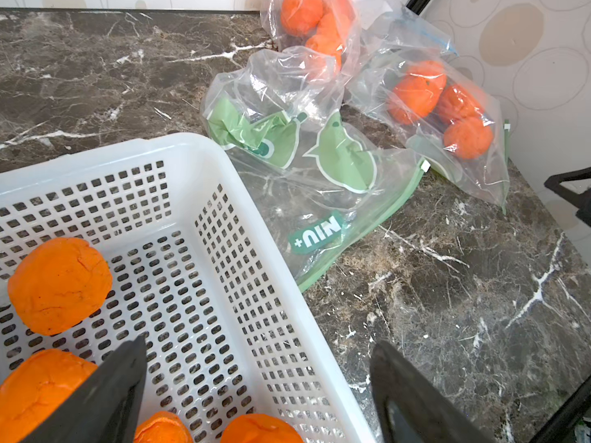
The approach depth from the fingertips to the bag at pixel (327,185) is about 9.0 inches.
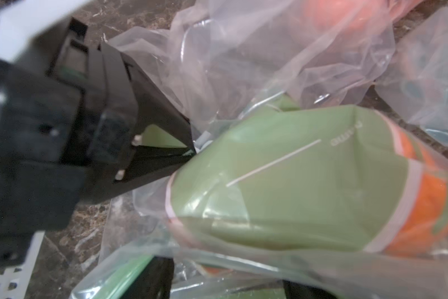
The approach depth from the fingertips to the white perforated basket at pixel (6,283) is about 0.9 inches.
